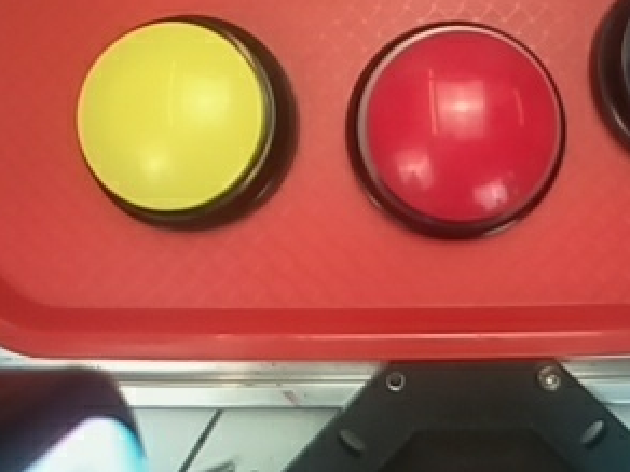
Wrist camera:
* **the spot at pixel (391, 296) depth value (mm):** 288
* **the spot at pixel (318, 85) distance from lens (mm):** 290
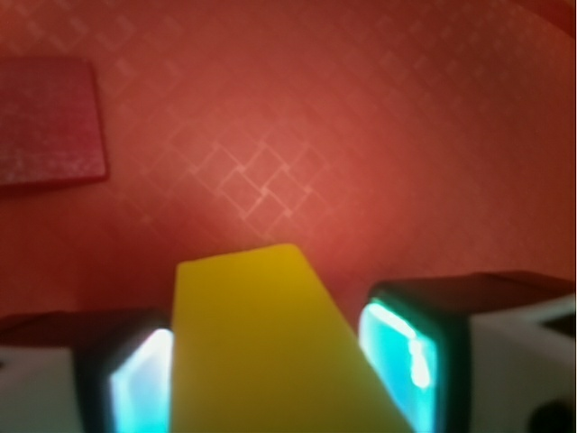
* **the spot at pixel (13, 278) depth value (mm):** 65
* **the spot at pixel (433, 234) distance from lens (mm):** 87
